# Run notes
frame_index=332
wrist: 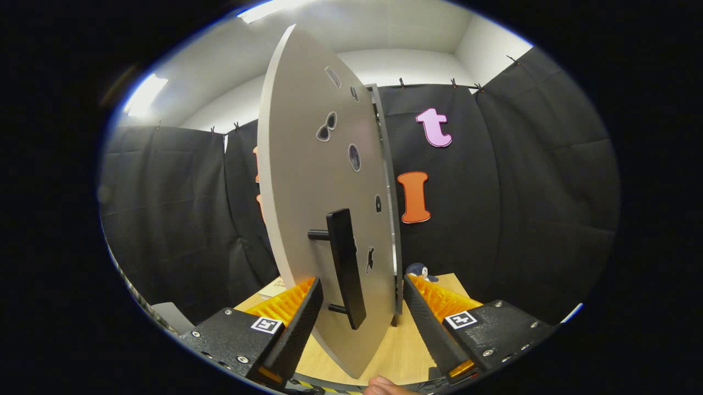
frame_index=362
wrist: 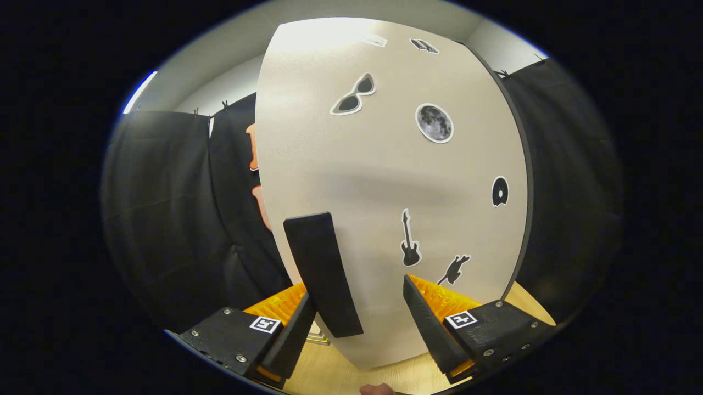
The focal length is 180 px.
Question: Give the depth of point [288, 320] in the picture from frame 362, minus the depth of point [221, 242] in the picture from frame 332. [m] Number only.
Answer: -0.963

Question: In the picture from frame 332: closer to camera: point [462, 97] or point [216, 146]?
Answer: point [462, 97]

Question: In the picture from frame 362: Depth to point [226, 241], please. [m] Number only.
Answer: 1.019

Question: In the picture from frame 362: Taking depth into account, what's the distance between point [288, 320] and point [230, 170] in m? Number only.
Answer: 1.295

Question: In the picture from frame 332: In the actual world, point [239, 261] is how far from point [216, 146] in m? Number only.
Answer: 1.091

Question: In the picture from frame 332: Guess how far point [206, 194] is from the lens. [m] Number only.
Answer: 1.006

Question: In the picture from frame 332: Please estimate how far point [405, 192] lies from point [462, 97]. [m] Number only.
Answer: 0.914

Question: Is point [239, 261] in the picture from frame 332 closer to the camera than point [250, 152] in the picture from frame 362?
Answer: no

